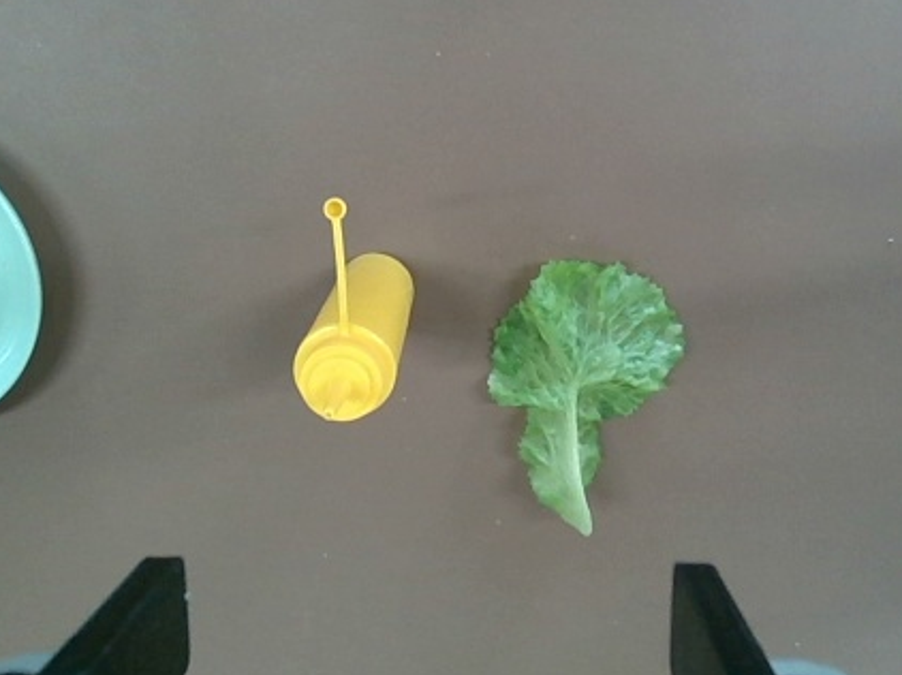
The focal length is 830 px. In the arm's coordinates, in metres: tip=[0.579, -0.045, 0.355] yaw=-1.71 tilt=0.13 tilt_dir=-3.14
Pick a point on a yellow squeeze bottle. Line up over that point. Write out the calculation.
Yellow squeeze bottle: pixel (353, 342)
Going straight down, the gripper lands at: (458, 240)
Offset right in the image ≈ -0.046 m
Offset up in the image ≈ -0.019 m
Image right, in the arm's axes = (cos(yaw), sin(yaw)) = (cos(-1.71), sin(-1.71)) = (-0.139, -0.990)
Image up, in the arm's axes = (-sin(yaw), cos(yaw)) = (0.990, -0.139)
Move = offset right * image right + offset up * image up = -0.046 * (-0.139, -0.990) + (-0.019) * (0.990, -0.139) = (-0.012, 0.048) m
Goal = tip + move = (0.579, -0.045) + (-0.012, 0.048) = (0.567, 0.003) m
Length of the move = sqrt((-0.012)^2 + 0.048^2) = 0.049 m
Lined up before moving (within 0.02 m)? 0.049 >= 0.02, so no
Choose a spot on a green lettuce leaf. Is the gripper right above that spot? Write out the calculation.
Green lettuce leaf: pixel (582, 353)
Going straight down, the gripper lands at: (458, 240)
Offset right in the image ≈ 0.075 m
Offset up in the image ≈ -0.069 m
Image right, in the arm's axes = (cos(yaw), sin(yaw)) = (cos(-1.71), sin(-1.71)) = (-0.139, -0.990)
Image up, in the arm's axes = (-sin(yaw), cos(yaw)) = (0.990, -0.139)
Move = offset right * image right + offset up * image up = 0.075 * (-0.139, -0.990) + (-0.069) * (0.990, -0.139) = (-0.079, -0.065) m
Goal = tip + move = (0.579, -0.045) + (-0.079, -0.065) = (0.500, -0.110) m
Length of the move = sqrt((-0.079)^2 + (-0.065)^2) = 0.102 m
Lined up (within 0.02 m)? 0.102 >= 0.02, so no
